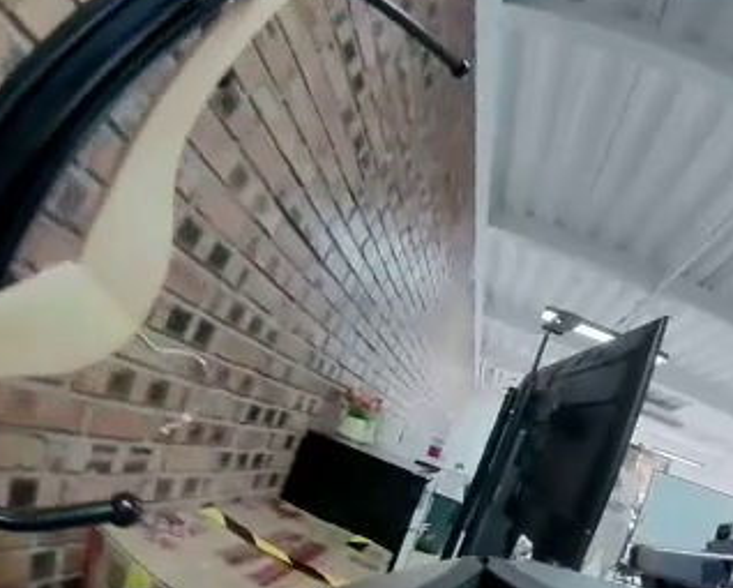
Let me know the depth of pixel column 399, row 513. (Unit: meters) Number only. 0.840
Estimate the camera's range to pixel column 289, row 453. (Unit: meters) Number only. 0.979
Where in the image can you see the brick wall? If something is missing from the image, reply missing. column 333, row 238
